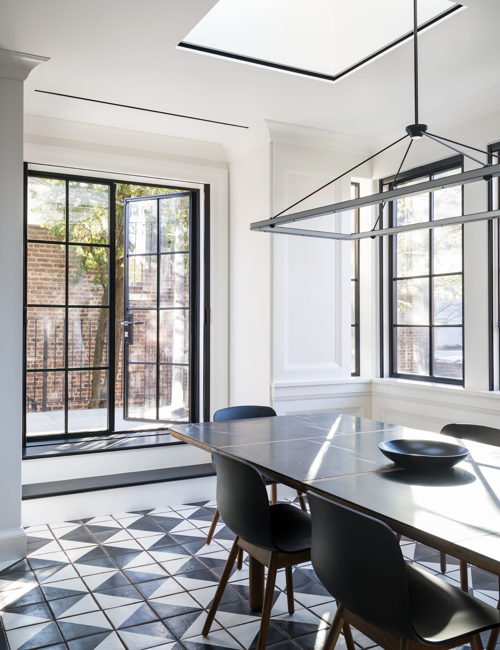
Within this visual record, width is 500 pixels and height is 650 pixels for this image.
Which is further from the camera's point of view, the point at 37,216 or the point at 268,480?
the point at 37,216

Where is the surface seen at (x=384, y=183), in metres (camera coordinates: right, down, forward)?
(1.21, -1.28, 4.94)

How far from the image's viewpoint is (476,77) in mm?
3598

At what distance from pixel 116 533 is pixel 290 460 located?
6.35 ft

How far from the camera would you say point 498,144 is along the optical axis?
3.81m

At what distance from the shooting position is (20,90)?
3.35m

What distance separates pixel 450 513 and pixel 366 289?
11.5 ft

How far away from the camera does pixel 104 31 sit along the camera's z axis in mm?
3021

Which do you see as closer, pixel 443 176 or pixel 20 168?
pixel 20 168

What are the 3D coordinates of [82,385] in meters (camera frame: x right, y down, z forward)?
(-1.44, 0.52, 4.72)

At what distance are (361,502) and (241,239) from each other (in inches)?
132

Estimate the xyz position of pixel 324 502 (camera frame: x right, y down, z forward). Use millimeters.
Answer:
(231, 547, 1700)

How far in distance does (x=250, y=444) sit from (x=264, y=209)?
231cm

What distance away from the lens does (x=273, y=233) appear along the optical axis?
397cm

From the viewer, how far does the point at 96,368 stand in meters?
4.78

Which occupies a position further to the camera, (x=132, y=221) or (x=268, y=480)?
(x=132, y=221)

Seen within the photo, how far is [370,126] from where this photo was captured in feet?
14.8

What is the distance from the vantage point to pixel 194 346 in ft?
16.6

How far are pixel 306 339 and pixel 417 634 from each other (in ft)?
10.5

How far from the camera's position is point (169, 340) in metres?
5.09

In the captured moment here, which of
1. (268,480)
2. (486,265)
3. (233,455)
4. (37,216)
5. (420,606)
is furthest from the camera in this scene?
(37,216)

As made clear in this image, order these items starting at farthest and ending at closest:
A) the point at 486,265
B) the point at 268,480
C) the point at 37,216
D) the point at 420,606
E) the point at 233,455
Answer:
the point at 37,216, the point at 486,265, the point at 268,480, the point at 233,455, the point at 420,606

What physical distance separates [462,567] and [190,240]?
11.5ft
